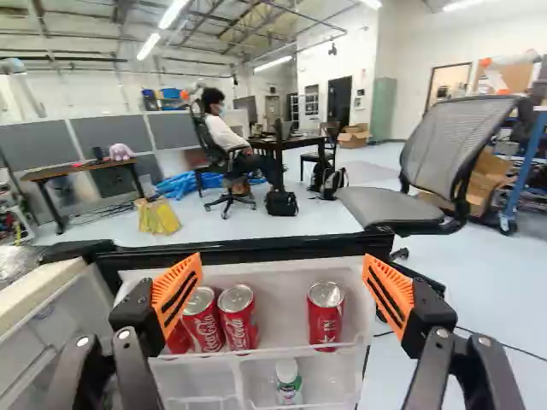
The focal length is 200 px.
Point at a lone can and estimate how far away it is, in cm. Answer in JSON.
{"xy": [326, 317], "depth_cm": 29.5}
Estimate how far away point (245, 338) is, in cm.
31.4
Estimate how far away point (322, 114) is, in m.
6.924
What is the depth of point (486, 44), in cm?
430.1
